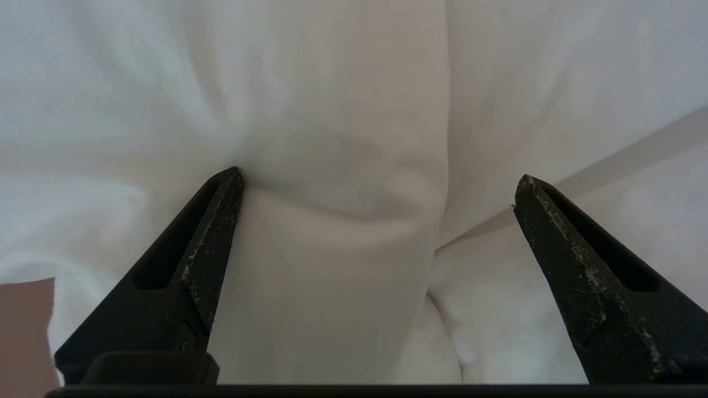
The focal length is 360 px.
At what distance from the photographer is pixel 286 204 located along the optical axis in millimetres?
125

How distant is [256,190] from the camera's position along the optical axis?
0.128 metres
